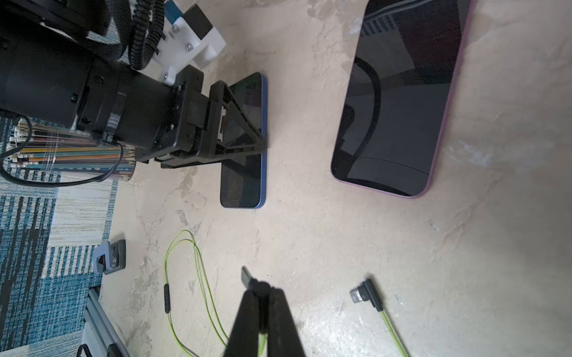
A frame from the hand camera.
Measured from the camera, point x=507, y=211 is 0.15 metres away.
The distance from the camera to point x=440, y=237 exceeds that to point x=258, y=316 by 0.08 metres.
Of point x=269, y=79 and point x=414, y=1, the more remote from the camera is point x=269, y=79.
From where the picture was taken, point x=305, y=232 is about 0.23 metres away.
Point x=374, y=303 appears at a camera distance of 0.18 metres.
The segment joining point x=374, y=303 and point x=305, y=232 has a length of 0.07 metres.
